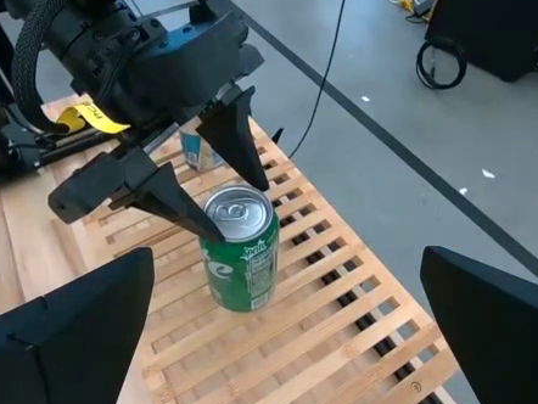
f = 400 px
Q: How much is the width of the green aluminium soda can near (240, 258) in centimetres? Use a full sentence.
A: The span of the green aluminium soda can near (240, 258) from edge to edge is 5.9 cm.
